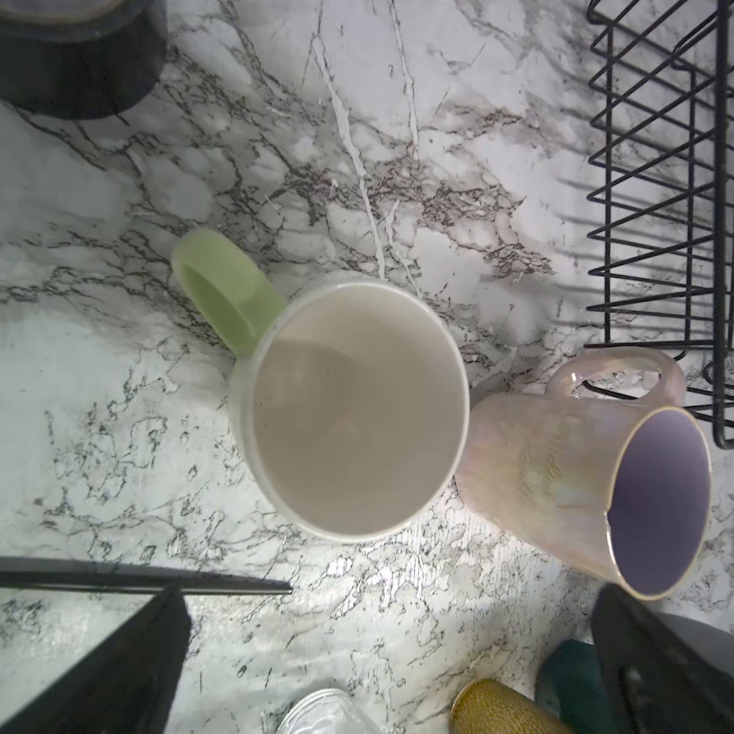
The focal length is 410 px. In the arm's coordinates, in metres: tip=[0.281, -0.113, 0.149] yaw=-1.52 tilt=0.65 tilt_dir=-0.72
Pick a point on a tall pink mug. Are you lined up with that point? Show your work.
Tall pink mug: at (545, 470)
Going straight down, the gripper lands at: (320, 543)
Offset right in the image ≈ 0.124 m
Offset up in the image ≈ 0.005 m
Image right, in the arm's axes = (cos(yaw), sin(yaw)) = (cos(-1.52), sin(-1.52)) = (0.051, -0.999)
Image up, in the arm's axes = (-sin(yaw), cos(yaw)) = (0.999, 0.051)
Move = offset right × image right + offset up × image up = 0.124 × (0.051, -0.999) + 0.005 × (0.999, 0.051) = (0.011, -0.124) m
Goal = tip + move = (0.281, -0.113) + (0.011, -0.124) = (0.292, -0.237) m
Distance to move = √(0.011² + (-0.124)²) = 0.124 m
Lined up (within 0.02 m)? 0.124 ≥ 0.02, so no
